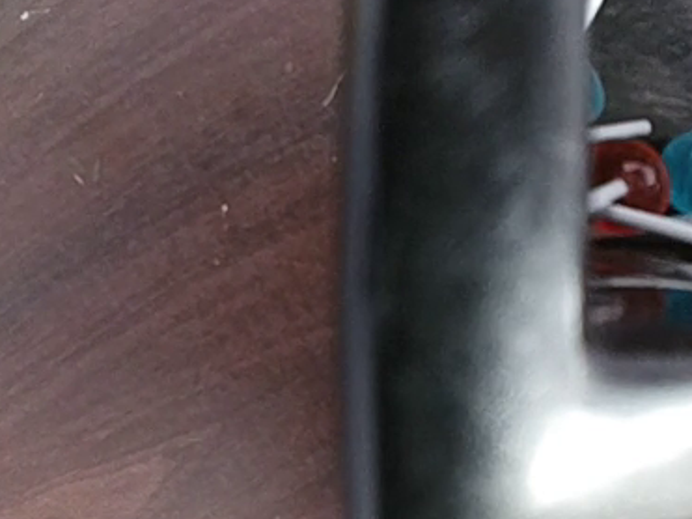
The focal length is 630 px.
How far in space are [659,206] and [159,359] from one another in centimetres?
13.1

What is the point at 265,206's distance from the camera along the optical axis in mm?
163

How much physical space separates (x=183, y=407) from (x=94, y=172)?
0.070m

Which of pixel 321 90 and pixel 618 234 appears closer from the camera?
pixel 618 234

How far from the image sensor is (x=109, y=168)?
0.166 m

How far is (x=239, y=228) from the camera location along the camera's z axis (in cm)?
16.4

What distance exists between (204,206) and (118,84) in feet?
0.144

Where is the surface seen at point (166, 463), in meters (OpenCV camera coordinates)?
(-0.052, 0.057, 0.168)

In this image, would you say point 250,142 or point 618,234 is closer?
point 618,234

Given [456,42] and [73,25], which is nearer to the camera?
[456,42]

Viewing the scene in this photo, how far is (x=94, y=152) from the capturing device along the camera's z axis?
0.166 metres

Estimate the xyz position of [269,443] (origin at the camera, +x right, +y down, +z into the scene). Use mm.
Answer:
(-21, 49, 165)

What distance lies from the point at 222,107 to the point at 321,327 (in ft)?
0.210

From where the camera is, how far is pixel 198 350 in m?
0.166

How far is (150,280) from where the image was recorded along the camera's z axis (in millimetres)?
166

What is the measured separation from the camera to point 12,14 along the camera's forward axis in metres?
0.168

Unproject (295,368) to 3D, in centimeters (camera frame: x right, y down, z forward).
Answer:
(-1.3, 2.9, 16.4)

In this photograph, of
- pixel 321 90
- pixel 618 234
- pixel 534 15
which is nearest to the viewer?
pixel 534 15

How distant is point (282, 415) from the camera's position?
0.165m

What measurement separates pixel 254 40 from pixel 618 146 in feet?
0.337

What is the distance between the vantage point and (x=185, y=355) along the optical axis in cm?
16.6

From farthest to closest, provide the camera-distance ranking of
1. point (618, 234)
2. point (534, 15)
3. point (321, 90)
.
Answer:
point (321, 90) → point (618, 234) → point (534, 15)

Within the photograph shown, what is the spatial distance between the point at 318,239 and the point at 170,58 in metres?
0.065
